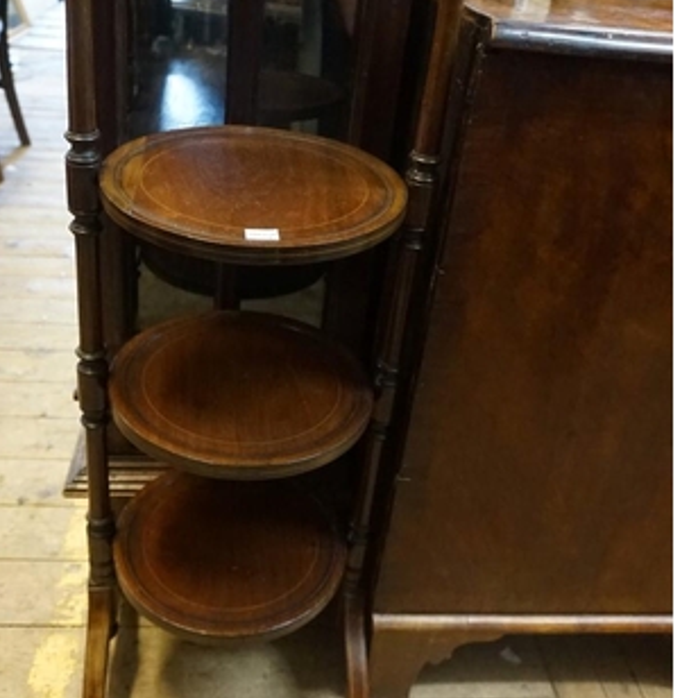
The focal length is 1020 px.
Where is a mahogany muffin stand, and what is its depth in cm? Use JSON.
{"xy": [234, 359], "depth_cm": 102.7}
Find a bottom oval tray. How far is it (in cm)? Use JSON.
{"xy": [227, 556], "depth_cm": 105.0}
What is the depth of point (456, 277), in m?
0.934
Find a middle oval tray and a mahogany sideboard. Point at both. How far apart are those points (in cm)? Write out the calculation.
Middle oval tray: at (239, 395), depth ≈ 97.2 cm
Mahogany sideboard: at (542, 336), depth ≈ 97.5 cm
Offset in the image plane ≈ 29.6 cm
Depth offset = 97.5 - 97.2 = 0.3 cm
Distance = √(offset in the image plane² + depth offset²) = √(29.6² + 0.3²) = 29.6 cm
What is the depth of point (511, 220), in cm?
91.5
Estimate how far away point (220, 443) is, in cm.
90.4
